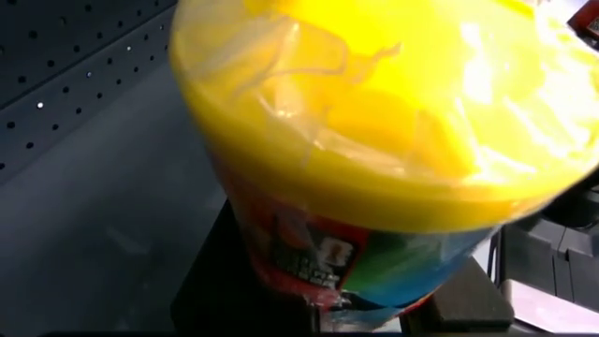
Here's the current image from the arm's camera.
Does the point at (x=561, y=250) lie beyond 6.7 inches of the camera? Reply YES or NO.
=> YES
Camera-to-point at (x=563, y=313) range? Give it in inches. Leave out the unit.
=> 14.5
How far away from the viewer does the point at (x=546, y=291) sit? Give it in inches. Leave out the unit.
=> 15.3
